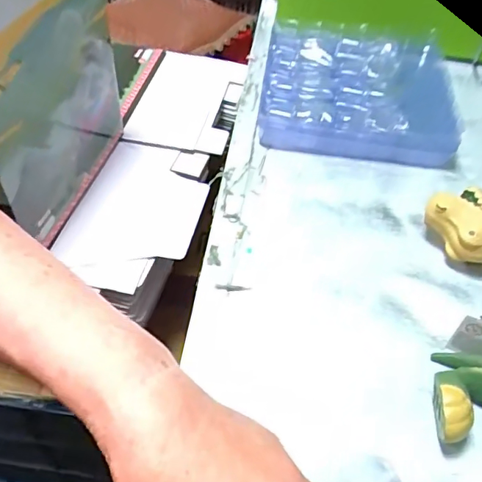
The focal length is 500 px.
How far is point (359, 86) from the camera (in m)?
0.566
